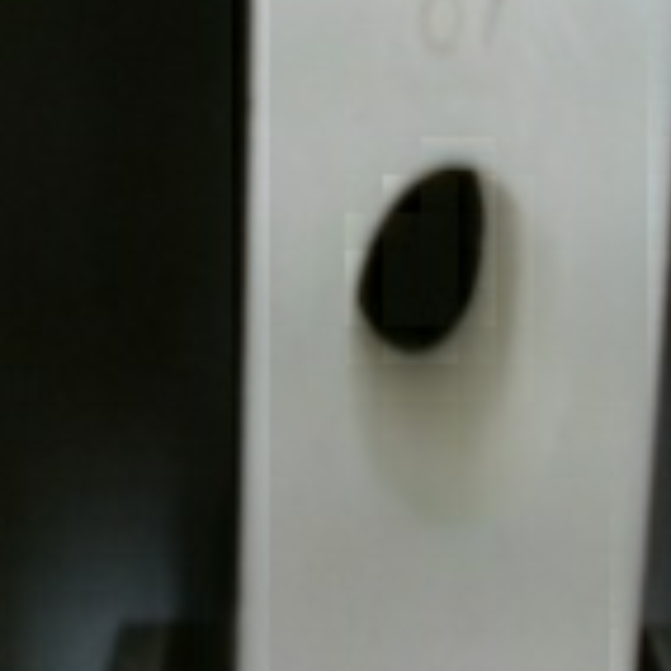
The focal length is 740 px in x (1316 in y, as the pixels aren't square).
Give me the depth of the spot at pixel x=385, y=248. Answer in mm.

83 mm.

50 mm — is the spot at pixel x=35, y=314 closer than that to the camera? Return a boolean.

False

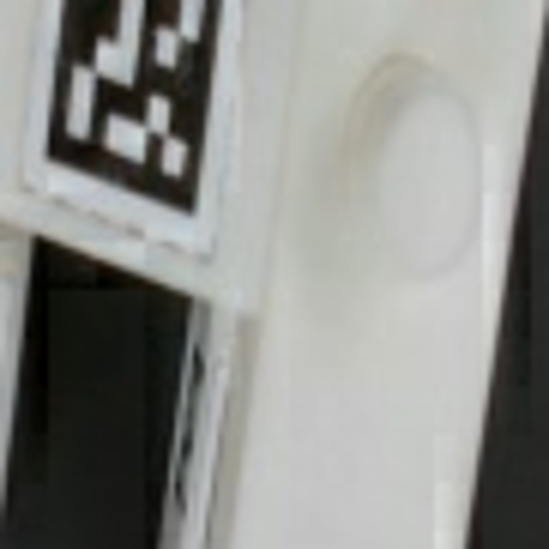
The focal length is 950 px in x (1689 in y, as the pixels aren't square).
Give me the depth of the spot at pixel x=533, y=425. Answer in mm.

234 mm.

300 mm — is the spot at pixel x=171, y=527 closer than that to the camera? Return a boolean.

True

